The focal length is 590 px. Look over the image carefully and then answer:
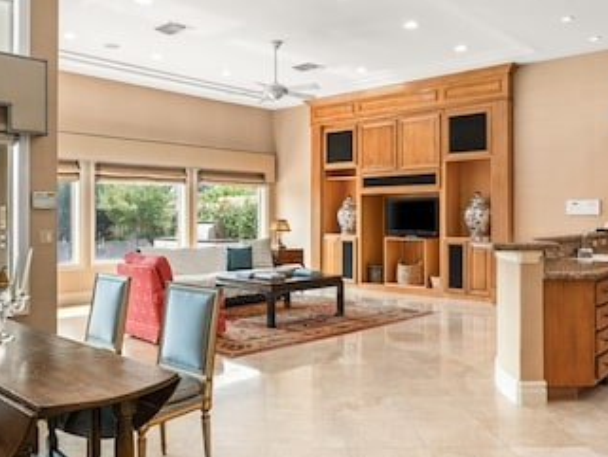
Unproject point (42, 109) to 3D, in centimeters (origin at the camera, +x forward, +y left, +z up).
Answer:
(434, 202, 92)

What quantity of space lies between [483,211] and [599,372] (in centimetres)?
437

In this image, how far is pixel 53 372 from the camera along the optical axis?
88.1 inches

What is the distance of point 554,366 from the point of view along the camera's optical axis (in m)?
4.17

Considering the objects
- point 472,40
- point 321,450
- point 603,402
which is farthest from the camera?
point 472,40

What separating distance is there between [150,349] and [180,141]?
4.72 m

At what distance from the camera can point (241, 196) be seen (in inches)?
418

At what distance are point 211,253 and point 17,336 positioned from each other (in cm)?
511

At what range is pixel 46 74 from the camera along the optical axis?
4.37 meters

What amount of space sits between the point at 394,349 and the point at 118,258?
4779 millimetres

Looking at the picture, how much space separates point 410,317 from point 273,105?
5122 millimetres

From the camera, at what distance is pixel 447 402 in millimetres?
4090

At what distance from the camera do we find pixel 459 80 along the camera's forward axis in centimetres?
850

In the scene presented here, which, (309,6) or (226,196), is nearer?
(309,6)

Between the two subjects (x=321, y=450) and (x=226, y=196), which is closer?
(x=321, y=450)

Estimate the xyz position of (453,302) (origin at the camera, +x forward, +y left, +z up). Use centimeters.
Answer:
(837, -205, -101)

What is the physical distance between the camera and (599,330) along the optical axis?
4.24m

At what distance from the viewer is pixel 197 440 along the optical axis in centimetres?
337

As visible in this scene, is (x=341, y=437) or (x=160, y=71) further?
(x=160, y=71)

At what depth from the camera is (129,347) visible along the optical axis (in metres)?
5.52

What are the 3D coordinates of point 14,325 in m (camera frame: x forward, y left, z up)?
(3.06, 1.56, -0.52)

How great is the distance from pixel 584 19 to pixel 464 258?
351cm

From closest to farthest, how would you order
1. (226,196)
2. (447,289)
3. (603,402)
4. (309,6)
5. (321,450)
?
1. (321,450)
2. (603,402)
3. (309,6)
4. (447,289)
5. (226,196)
